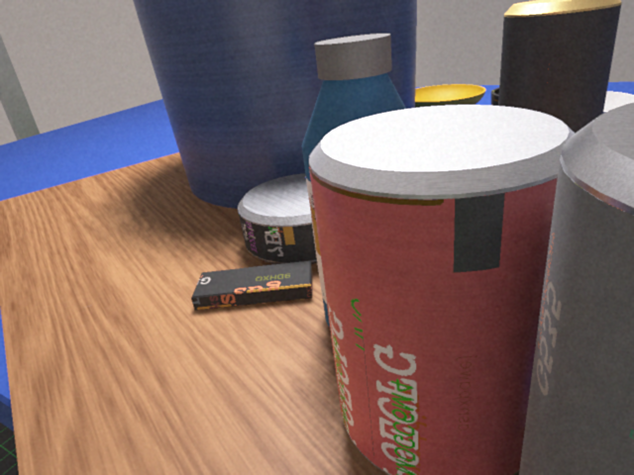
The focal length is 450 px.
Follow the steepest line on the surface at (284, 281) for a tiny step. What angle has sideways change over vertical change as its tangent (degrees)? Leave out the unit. 89
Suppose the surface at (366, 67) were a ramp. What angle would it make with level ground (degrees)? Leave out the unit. 90
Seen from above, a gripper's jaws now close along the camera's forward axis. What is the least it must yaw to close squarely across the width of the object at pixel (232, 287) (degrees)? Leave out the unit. 1
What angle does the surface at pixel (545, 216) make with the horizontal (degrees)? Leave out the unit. 90
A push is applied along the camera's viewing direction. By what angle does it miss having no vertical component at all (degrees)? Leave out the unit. 27
